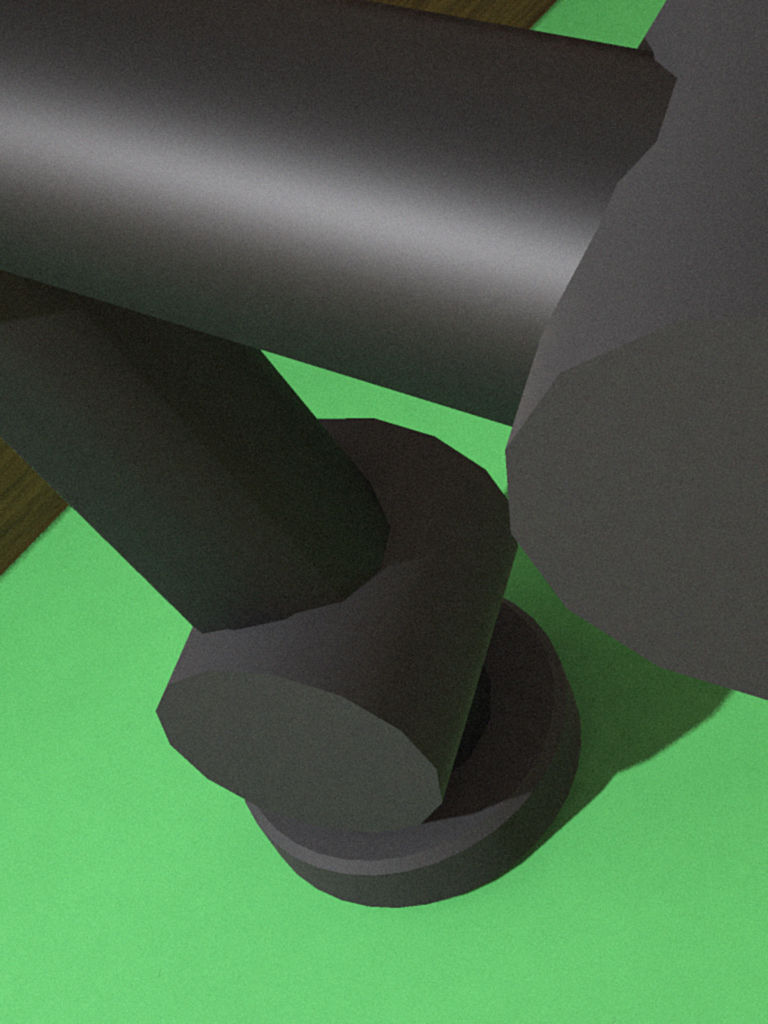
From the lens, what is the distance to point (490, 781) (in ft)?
1.92

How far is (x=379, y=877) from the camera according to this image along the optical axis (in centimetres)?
58.0

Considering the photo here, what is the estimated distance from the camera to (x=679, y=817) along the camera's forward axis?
58.9cm

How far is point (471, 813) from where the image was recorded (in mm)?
579

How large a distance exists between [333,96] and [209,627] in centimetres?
25.8

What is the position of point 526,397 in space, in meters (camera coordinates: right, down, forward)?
(0.026, -0.021, 0.273)

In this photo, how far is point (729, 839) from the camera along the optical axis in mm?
577

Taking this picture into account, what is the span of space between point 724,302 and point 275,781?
37.0cm

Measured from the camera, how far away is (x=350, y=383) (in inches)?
32.35

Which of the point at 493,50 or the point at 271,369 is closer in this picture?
the point at 493,50

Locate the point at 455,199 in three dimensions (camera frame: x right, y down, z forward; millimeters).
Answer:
(14, -60, 293)

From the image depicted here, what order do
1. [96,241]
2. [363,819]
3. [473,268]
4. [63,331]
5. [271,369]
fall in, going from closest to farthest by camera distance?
[473,268], [96,241], [63,331], [271,369], [363,819]

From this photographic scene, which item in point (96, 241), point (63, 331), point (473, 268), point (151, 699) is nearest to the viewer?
point (473, 268)

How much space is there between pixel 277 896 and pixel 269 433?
225 mm

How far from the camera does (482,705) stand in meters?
0.60

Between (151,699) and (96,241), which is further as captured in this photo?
(151,699)

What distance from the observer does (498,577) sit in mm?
578

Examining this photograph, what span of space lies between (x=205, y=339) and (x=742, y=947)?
29.0 centimetres

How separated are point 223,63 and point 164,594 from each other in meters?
0.24

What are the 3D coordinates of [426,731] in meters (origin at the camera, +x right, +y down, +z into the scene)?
(0.015, 0.075, 0.520)

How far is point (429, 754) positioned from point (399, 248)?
258 millimetres

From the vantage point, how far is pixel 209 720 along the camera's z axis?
54.3cm
